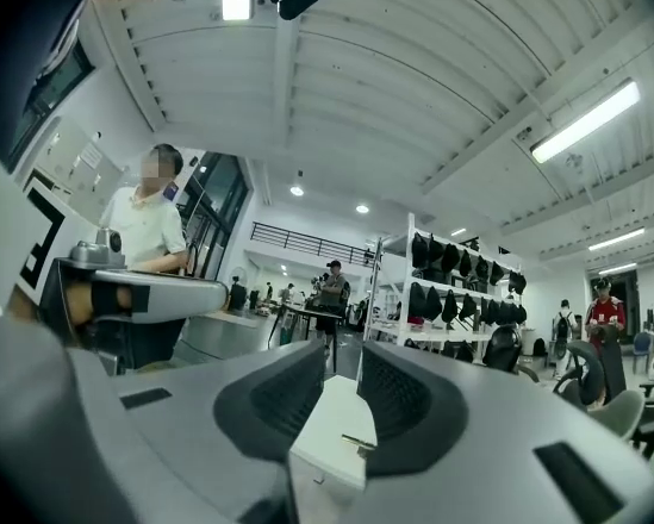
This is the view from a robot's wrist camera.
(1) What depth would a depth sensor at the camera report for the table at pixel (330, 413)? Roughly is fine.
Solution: approximately 0.6 metres
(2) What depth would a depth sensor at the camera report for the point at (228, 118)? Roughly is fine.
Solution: approximately 1.8 metres
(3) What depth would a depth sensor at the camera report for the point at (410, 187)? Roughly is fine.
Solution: approximately 2.4 metres
